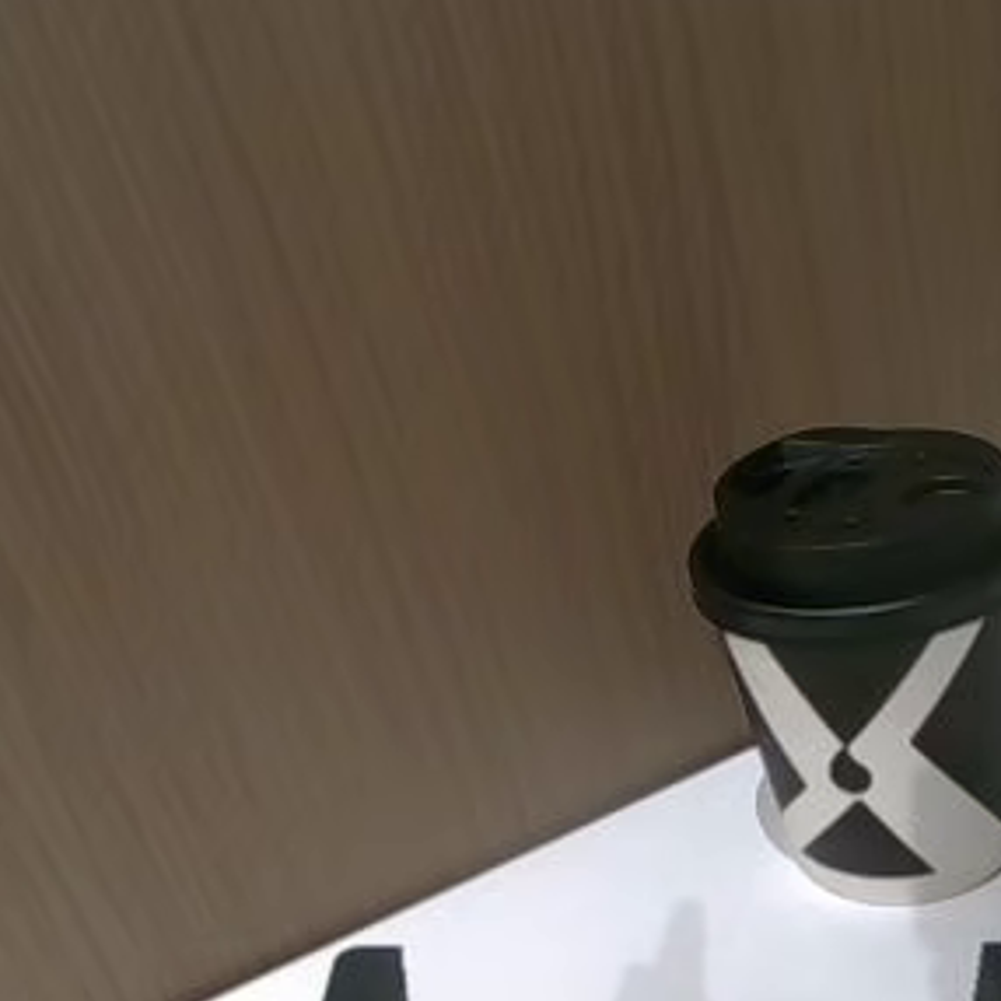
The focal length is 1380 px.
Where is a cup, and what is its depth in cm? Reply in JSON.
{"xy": [880, 684], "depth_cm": 31.4}
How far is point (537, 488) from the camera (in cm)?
38.1
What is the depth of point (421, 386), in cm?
35.5
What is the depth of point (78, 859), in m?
0.360
